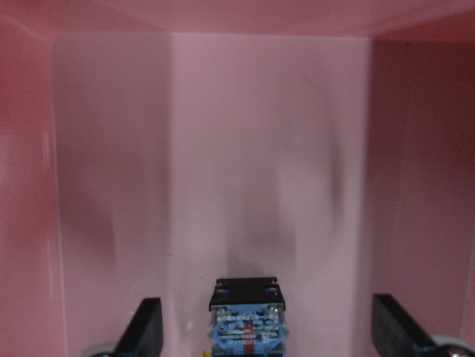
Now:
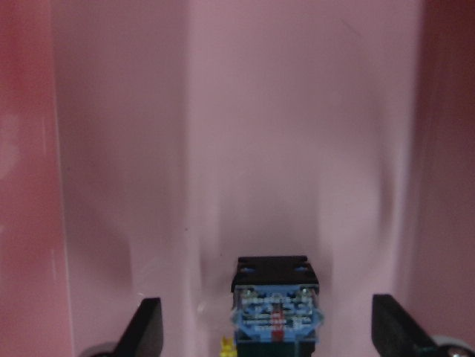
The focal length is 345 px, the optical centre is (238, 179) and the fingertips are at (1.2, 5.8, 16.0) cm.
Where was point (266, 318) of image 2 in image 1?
[238, 334]
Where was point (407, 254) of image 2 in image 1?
[364, 273]
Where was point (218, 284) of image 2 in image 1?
[198, 304]
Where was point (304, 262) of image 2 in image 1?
[273, 283]
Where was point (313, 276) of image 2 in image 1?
[280, 295]
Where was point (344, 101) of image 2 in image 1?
[307, 143]
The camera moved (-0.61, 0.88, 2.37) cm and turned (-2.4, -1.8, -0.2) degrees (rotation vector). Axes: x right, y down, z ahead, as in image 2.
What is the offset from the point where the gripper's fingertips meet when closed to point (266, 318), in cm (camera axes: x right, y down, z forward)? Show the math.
Match in image 1: (238, 334)
Lens distortion: small
With the camera's turn undone = (238, 334) rotated by (2.4, 1.8, 0.2) degrees = (248, 317)
Disparity in x = 248 - 266 = -18 px
Pixels from centre = 248 - 238 = 10 px
Depth = (focal length · move right - pixels from centre · move ahead) / disparity = (345 · (-0.61) - 10 · 2.37) / (-18) = (-210.45 - 23.7) / (-18) = -234.15 / (-18) = 13.0 cm
Right of the camera = (x - centre x) · depth / focal length = (266 - 238) · 13.0 / 345 = 1.1 cm
Down from the camera = (y - centre y) · depth / focal length = (318 - 179) · 13.0 / 345 = 5.2 cm
From the fingertips = (right, down, depth) - fingertips = (1.1, 5.2, 13.0) - (1.2, 5.8, 16.0) = (-0.1, -0.6, -3.0) cm
Would the fingertips close on that exact spot? maybe
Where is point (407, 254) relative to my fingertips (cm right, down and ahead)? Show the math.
Match in image 1: (364, 273)
Lens distortion: small
With the camera's turn undone = (364, 273) rotated by (2.4, 1.8, 0.2) degrees = (375, 259)
Disparity in x = 375 - 407 = -32 px
Pixels from centre = 375 - 238 = 137 px
Depth = (focal length · move right - pixels from centre · move ahead) / disparity = (345 · (-0.61) - 137 · 2.37) / (-32) = (-210.45 - 324.69) / (-32) = -535.14 / (-32) = 16.7 cm
Right of the camera = (x - centre x) · depth / focal length = (407 - 238) · 16.7 / 345 = 8.2 cm
Down from the camera = (y - centre y) · depth / focal length = (254 - 179) · 16.7 / 345 = 3.6 cm
From the fingertips = (right, down, depth) - fingertips = (8.2, 3.6, 16.7) - (1.2, 5.8, 16.0) = (7.0, -2.2, 0.7) cm
Would the fingertips close on that exact spot? no
